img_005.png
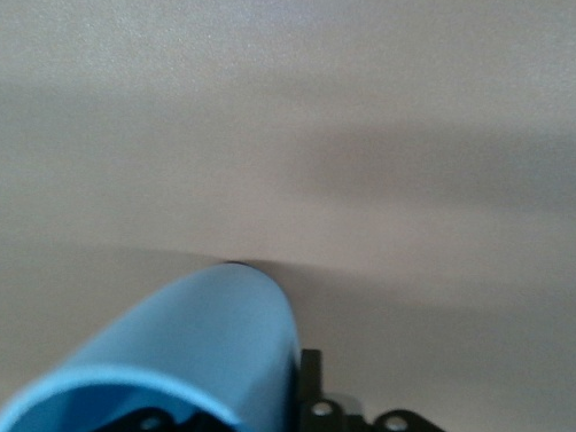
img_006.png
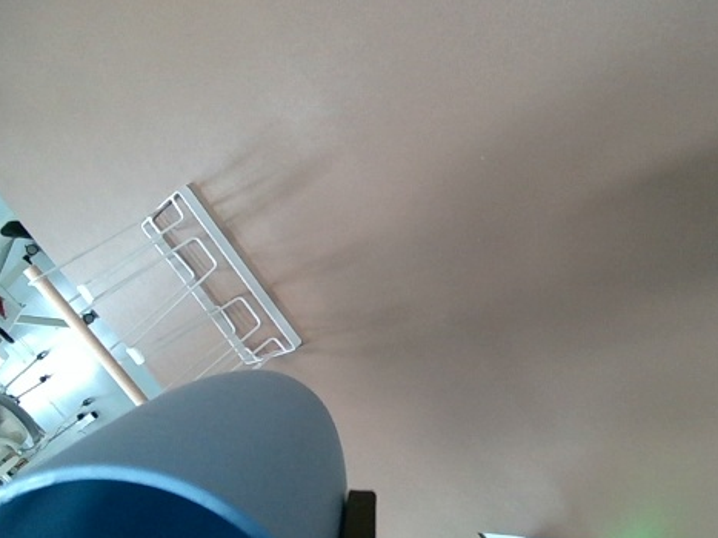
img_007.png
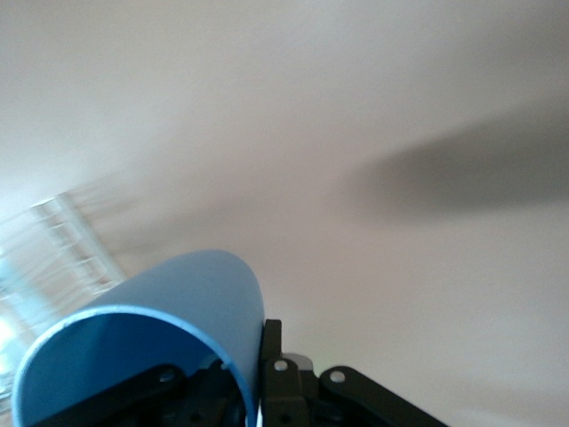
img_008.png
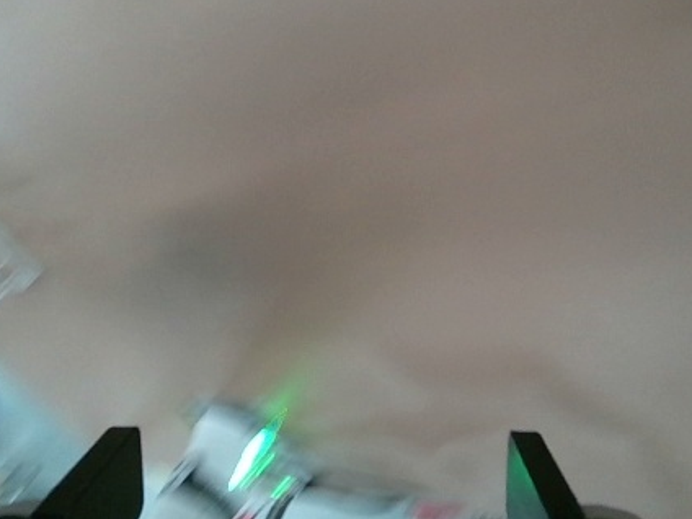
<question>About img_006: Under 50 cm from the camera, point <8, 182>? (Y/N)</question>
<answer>N</answer>
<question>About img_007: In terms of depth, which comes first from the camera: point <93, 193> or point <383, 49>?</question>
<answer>Looking at point <93, 193> and point <383, 49>, the camera sits closer to point <383, 49>.</answer>
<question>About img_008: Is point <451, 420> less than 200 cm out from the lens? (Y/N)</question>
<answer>Y</answer>
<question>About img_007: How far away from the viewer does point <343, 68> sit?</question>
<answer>Point <343, 68> has a depth from the camera of 31.1 cm.</answer>
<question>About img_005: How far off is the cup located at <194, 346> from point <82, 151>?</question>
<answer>Point <82, 151> and the cup located at <194, 346> are 12.0 cm apart.</answer>
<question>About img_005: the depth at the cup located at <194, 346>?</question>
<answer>The scene depth at the cup located at <194, 346> is 11.7 cm.</answer>
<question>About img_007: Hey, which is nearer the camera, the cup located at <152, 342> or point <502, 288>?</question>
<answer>Of the two, the cup located at <152, 342> and point <502, 288>, the one nearest the camera is the cup located at <152, 342>.</answer>
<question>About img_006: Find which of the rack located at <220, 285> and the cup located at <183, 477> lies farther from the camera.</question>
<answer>From the camera's viewpoint, the farther of the rack located at <220, 285> and the cup located at <183, 477> is the rack.</answer>
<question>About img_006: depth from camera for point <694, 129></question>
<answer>Point <694, 129> sits 33.5 cm from the camera.</answer>
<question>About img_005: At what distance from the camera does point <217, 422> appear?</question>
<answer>The distance from the camera to point <217, 422> is 11.4 cm.</answer>
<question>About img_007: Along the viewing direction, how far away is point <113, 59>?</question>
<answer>The range from the camera to point <113, 59> is 42.8 cm.</answer>
